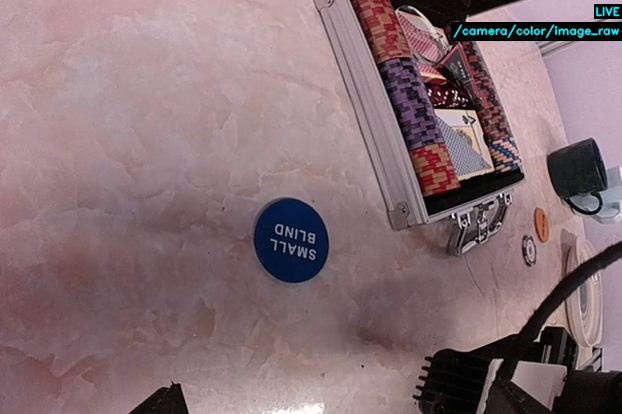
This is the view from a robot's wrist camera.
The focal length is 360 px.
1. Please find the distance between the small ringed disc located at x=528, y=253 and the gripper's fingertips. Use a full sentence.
Right now, the small ringed disc located at x=528, y=253 is 39.9 cm from the gripper tips.
